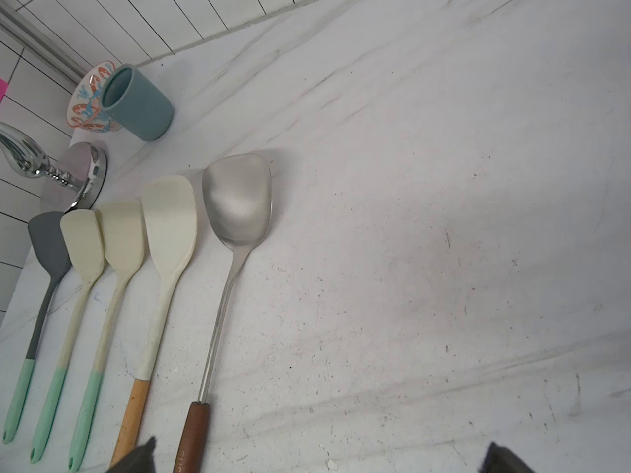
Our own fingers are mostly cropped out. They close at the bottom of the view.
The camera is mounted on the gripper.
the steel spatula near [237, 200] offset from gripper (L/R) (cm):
left by 9.5
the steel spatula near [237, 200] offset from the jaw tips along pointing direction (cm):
29.9
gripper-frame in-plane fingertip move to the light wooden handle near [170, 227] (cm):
left by 18.6; down by 4.3
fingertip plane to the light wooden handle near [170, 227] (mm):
323
